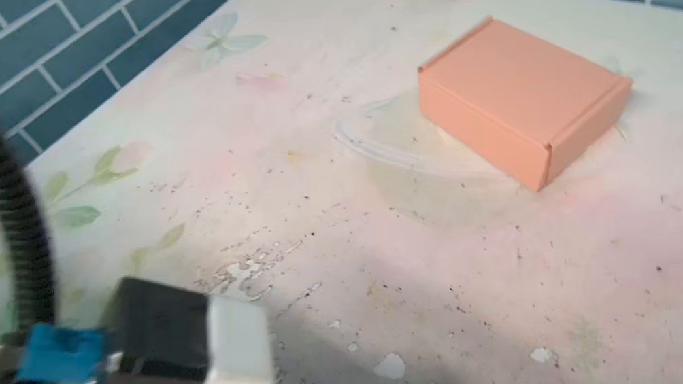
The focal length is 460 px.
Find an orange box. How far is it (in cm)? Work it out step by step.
Position in the image: (510, 92)
Edge pixels: (450, 46), (592, 142)
Size in pixels = √((592 - 450)² + (142 - 46)²) = 171 px
Physical size ≈ 15.6 cm
Distance = focal length × physical size / size in pixels = 460 × 15.6 / 171 = 42.0 cm
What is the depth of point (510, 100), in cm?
38.7
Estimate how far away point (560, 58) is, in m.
0.41
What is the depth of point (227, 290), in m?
0.38
